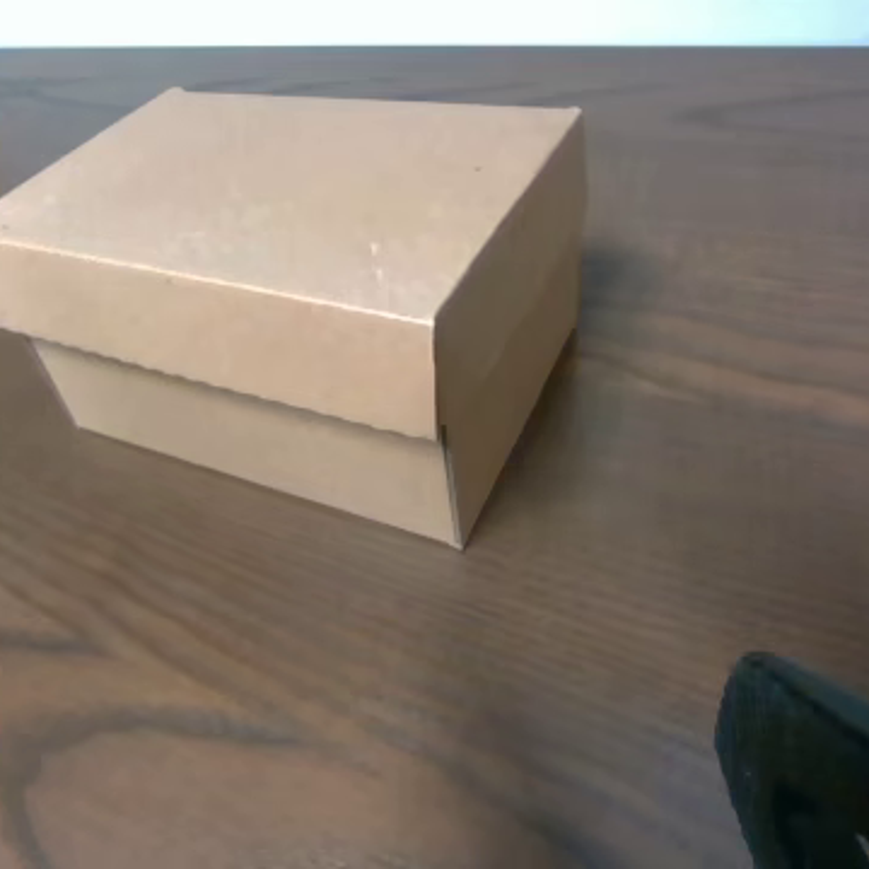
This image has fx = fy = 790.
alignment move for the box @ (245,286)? 29 mm to the left; 15 mm up
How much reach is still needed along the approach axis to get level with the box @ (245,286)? about 153 mm
